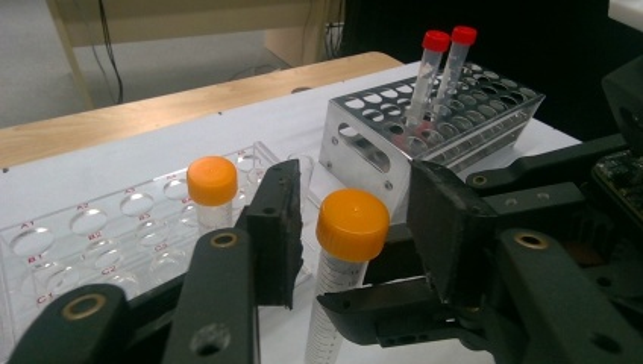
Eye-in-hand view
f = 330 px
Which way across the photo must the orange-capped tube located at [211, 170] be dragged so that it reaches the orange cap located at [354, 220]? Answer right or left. right
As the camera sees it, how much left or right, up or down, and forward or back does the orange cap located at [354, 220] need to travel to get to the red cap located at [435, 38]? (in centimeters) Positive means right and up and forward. 8.7, 13.2, 18.1
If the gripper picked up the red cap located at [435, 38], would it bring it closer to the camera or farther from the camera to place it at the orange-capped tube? closer
